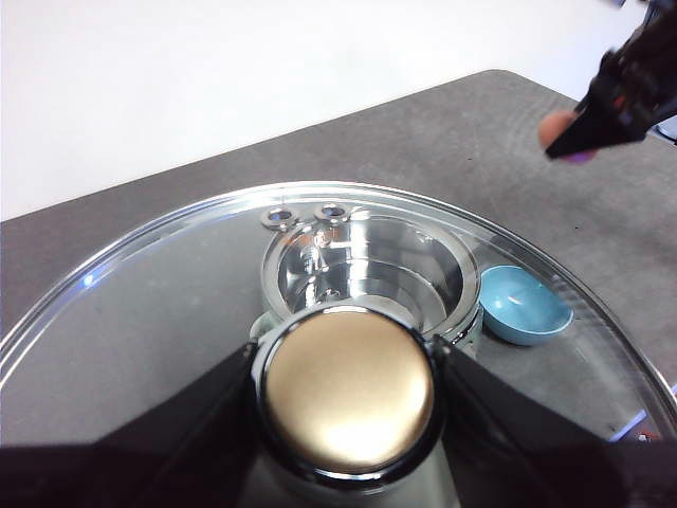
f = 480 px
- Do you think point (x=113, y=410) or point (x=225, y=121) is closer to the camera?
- Point (x=113, y=410).
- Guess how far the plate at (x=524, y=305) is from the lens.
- ~627 mm.
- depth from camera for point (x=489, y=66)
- ~1213 mm.
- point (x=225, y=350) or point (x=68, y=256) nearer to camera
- Point (x=225, y=350).
